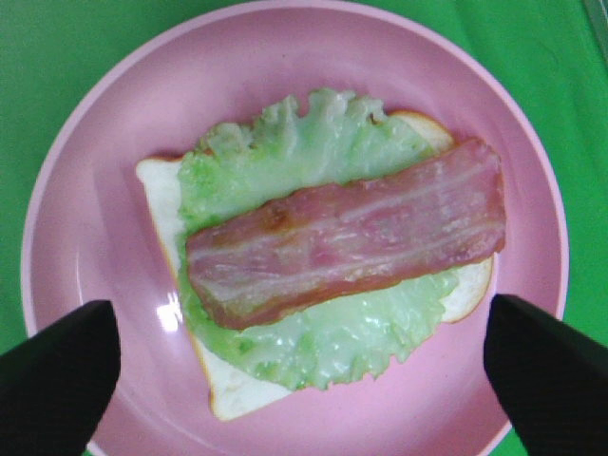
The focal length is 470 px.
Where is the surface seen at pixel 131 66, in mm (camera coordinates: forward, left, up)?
(162, 58, 48)

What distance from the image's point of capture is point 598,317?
0.776 ft

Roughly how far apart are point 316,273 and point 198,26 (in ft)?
0.324

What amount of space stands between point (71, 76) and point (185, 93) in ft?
0.156

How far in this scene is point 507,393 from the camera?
0.367ft

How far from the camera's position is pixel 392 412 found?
211 millimetres

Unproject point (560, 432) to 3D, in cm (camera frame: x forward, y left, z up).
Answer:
(9.2, -5.1, -4.4)

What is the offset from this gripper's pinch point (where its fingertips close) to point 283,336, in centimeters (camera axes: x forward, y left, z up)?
(6.0, 0.7, -1.8)

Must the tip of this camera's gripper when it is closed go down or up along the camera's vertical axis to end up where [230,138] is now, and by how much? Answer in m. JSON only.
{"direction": "up", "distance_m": 0.058}

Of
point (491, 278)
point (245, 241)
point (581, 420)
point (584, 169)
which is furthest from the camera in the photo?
point (584, 169)

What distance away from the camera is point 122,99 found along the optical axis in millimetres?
170

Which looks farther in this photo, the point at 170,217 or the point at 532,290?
the point at 532,290

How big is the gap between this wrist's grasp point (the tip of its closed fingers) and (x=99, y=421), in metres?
0.052

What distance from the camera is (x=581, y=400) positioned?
0.085 m

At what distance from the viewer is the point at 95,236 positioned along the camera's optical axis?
183 millimetres

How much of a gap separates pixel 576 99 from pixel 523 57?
0.034 m

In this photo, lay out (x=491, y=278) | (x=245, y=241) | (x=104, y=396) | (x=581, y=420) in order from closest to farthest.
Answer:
(x=581, y=420) → (x=104, y=396) → (x=245, y=241) → (x=491, y=278)

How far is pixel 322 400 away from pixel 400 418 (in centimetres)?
3.6

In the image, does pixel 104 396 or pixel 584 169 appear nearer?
pixel 104 396

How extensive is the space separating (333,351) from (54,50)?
16.2cm

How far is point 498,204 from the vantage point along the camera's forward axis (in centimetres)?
18.9

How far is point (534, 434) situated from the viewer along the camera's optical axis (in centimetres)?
10.1

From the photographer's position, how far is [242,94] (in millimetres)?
190

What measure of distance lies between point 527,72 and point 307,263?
0.458ft

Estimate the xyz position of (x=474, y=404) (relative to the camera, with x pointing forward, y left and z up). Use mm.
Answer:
(206, -75, -86)

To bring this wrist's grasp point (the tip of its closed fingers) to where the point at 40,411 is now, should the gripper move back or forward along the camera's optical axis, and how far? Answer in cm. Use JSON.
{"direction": "back", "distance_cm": 3.4}

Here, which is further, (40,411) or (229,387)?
(229,387)
